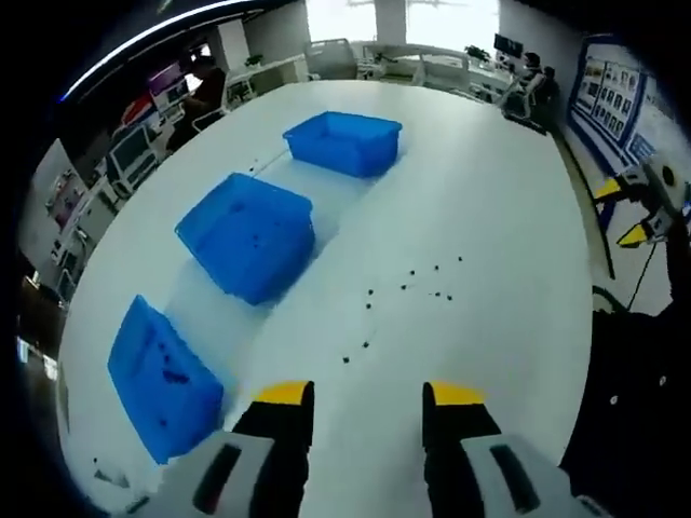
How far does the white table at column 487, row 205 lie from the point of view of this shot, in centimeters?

27.6 cm.

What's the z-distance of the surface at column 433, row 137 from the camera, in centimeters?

37.2 cm.

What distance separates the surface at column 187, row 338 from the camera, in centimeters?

20.6 cm.

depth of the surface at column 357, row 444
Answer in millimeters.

156 mm.

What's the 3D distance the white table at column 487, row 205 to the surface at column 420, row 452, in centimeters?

31.2 cm.

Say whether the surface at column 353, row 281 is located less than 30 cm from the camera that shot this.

Yes.

